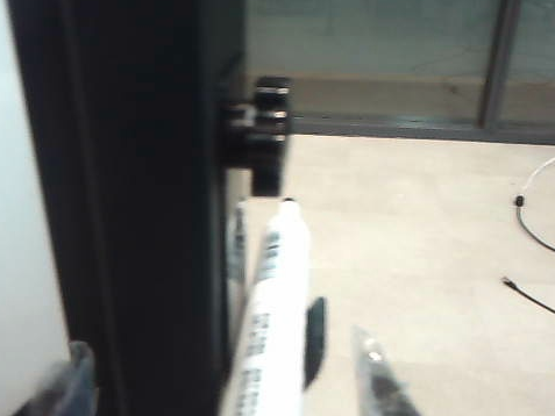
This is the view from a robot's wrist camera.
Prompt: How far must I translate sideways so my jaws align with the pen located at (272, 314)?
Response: right 0.8 centimetres

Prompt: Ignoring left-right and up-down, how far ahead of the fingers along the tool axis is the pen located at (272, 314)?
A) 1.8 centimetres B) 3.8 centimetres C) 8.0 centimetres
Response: A

